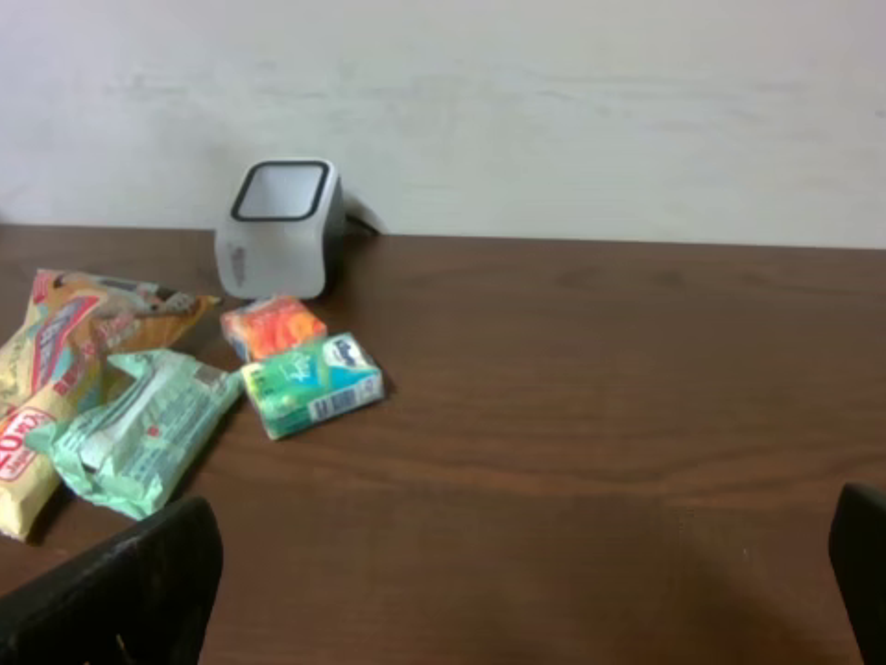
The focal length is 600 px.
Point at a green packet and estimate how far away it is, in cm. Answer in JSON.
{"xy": [120, 451], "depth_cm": 29.9}
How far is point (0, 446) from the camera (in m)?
0.29
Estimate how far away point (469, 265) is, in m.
0.56
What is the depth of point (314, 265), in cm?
48.0
